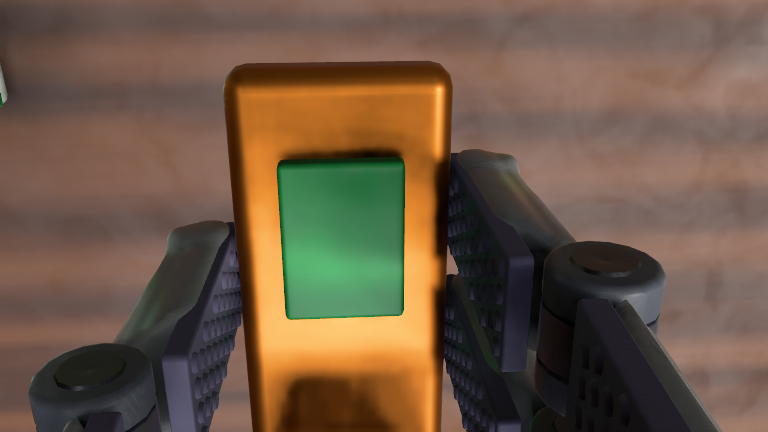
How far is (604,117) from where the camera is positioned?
357mm

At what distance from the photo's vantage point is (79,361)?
0.094 m

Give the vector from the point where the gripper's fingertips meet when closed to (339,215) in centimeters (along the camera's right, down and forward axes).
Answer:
(-0.1, -1.6, -0.3)

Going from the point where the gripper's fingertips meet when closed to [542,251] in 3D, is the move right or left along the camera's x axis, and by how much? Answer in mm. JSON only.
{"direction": "right", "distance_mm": 29}

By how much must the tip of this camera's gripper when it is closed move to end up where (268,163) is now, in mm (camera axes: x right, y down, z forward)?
(-13, -25, -3)

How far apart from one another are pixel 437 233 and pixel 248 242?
0.035m

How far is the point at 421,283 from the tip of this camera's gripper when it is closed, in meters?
0.016

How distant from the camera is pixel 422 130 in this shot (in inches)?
4.96

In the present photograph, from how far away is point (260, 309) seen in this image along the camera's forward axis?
0.450 feet

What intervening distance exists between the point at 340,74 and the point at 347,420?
71mm

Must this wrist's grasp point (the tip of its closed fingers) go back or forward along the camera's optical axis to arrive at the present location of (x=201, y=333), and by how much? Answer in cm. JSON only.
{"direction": "back", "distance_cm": 2.3}

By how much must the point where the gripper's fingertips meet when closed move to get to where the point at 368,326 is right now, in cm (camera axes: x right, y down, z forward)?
(0.4, 0.6, 1.1)

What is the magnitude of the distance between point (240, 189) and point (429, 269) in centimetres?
3.8

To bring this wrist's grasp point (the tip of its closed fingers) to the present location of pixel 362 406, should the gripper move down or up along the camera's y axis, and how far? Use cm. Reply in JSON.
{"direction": "down", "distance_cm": 2.3}

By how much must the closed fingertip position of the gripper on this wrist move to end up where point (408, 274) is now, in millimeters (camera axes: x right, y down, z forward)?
(12, -5, 7)

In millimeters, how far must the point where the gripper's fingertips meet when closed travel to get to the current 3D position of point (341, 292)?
3

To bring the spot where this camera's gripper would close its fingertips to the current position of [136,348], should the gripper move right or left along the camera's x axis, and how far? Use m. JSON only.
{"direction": "left", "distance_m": 0.026}

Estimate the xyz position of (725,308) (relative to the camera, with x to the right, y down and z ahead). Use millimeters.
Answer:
(190, 52, 404)

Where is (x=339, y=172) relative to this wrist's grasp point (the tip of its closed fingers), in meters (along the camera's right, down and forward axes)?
(-0.001, -0.023, -0.006)

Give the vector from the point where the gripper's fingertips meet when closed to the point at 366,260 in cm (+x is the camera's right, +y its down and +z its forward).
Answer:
(0.4, -0.8, 0.1)
